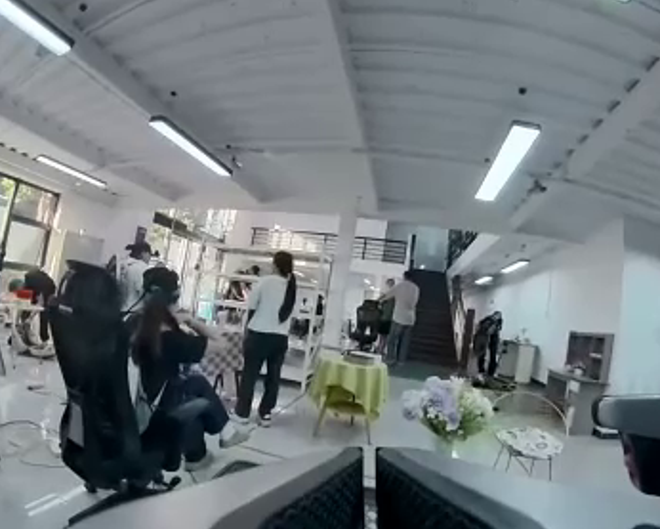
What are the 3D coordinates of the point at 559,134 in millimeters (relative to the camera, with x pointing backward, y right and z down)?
(-1962, 1929, -1210)

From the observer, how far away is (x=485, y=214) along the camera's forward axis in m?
3.883

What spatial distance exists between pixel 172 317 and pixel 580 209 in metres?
4.363

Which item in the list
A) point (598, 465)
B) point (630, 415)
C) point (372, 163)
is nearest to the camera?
point (630, 415)

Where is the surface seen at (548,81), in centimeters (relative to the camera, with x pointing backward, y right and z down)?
(-153.6, 145.7, -135.8)

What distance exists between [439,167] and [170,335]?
305.9cm

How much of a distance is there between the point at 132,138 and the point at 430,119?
11.202 ft

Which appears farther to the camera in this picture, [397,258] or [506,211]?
[397,258]

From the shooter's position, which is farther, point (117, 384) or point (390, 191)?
point (390, 191)

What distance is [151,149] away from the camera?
3499 mm

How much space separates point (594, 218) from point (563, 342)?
1.948m

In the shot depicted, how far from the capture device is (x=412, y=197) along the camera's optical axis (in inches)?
156.85

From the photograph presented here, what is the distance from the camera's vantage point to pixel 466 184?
129.38 inches

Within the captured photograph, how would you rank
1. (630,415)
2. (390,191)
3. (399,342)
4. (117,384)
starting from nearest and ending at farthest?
(630,415)
(117,384)
(390,191)
(399,342)

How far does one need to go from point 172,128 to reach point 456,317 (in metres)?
4.717

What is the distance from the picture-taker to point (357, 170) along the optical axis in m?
3.484

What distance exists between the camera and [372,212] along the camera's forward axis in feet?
14.099

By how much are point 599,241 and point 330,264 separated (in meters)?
3.935

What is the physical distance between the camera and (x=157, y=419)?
107.0 cm

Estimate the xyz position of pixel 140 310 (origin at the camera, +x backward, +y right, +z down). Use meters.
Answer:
(-1.164, -0.836, 0.178)

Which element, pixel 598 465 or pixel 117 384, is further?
pixel 598 465

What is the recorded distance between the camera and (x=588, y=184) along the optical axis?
228.3 centimetres

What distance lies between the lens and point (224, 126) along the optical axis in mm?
3016
